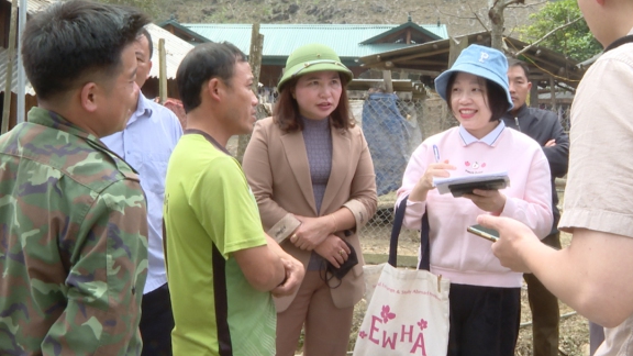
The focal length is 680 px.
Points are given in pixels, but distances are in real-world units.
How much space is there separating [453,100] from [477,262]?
31.4 inches

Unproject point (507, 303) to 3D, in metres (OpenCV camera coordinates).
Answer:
(0.88, 0.58, 3.14)

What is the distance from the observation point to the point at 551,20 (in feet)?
79.9

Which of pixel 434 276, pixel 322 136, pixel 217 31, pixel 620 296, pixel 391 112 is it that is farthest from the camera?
pixel 217 31

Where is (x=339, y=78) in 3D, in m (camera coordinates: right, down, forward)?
(0.12, -0.53, 3.56)

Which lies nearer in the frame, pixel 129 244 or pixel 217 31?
pixel 129 244

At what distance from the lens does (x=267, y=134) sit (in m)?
3.50

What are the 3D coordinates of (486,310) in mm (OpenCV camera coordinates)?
(775, 603, 3110)

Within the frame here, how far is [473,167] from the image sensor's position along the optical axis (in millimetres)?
3228

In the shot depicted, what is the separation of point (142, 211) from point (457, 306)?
1889mm

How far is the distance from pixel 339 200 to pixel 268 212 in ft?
1.26

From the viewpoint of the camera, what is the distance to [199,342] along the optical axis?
2.42m

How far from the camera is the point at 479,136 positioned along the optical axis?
3309 mm

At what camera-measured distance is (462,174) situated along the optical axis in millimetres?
3246

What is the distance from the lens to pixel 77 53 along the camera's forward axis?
1.69 metres

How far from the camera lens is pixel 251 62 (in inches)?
203

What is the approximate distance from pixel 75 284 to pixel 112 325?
13cm

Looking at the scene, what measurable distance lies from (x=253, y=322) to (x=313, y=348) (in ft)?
3.45

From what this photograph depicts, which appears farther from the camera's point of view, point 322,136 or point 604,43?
point 322,136

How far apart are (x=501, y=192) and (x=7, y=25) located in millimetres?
15678

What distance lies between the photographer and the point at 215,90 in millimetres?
2549

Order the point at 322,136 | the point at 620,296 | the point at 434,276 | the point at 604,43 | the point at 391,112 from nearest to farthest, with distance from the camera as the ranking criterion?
the point at 620,296
the point at 604,43
the point at 434,276
the point at 322,136
the point at 391,112
